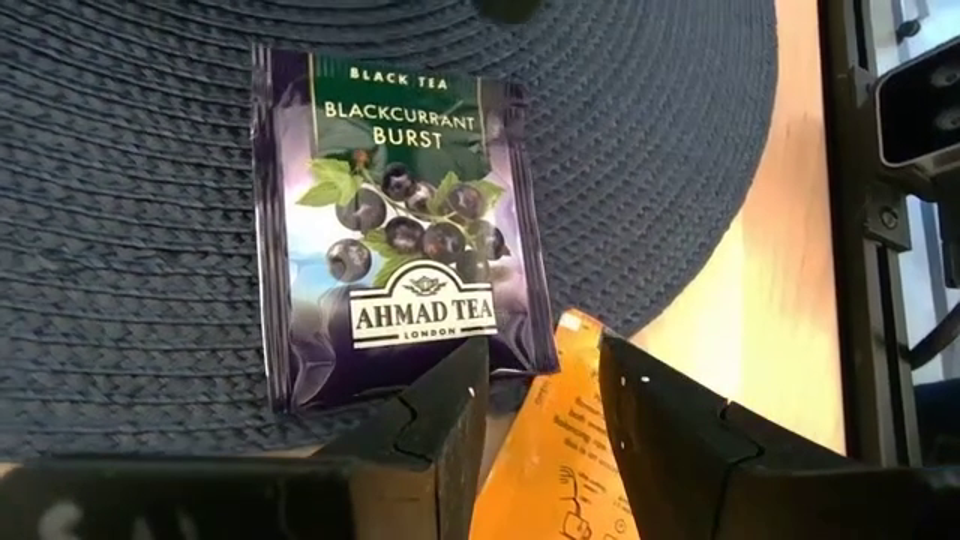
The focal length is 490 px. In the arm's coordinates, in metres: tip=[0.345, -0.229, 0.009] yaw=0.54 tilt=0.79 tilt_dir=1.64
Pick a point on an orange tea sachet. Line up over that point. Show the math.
Orange tea sachet: pixel (554, 441)
Going straight down, the gripper lands at: (523, 362)
Error right in the picture ≈ 0.010 m
Error up in the picture ≈ -0.016 m
Picture right, in the arm's axes = (cos(yaw), sin(yaw)) = (cos(0.54), sin(0.54)) = (0.858, 0.514)
Picture up, in the arm's axes = (-sin(yaw), cos(yaw)) = (-0.514, 0.858)
Move = error right × picture right + error up × picture up = 0.010 × (0.858, 0.514) + (-0.016) × (-0.514, 0.858) = (0.017, -0.009) m
New position = tip + move = (0.345, -0.229) + (0.017, -0.009) = (0.362, -0.238) m
Length of the move = √(0.017² + (-0.009)²) = 0.019 m
Lined up before the move (within 0.02 m)? 0.019 < 0.02, so yes
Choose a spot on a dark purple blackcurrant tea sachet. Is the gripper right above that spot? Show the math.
Dark purple blackcurrant tea sachet: pixel (393, 242)
Going straight down, the gripper lands at: (523, 362)
Error right in the picture ≈ -0.031 m
Error up in the picture ≈ 0.026 m
Picture right, in the arm's axes = (cos(yaw), sin(yaw)) = (cos(0.54), sin(0.54)) = (0.858, 0.514)
Picture up, in the arm's axes = (-sin(yaw), cos(yaw)) = (-0.514, 0.858)
Move = error right × picture right + error up × picture up = -0.031 × (0.858, 0.514) + 0.026 × (-0.514, 0.858) = (-0.040, 0.006) m
New position = tip + move = (0.345, -0.229) + (-0.040, 0.006) = (0.305, -0.223) m
Length of the move = √((-0.040)² + 0.006²) = 0.040 m
Lined up (within 0.02 m)? 0.040 ≥ 0.02, so no
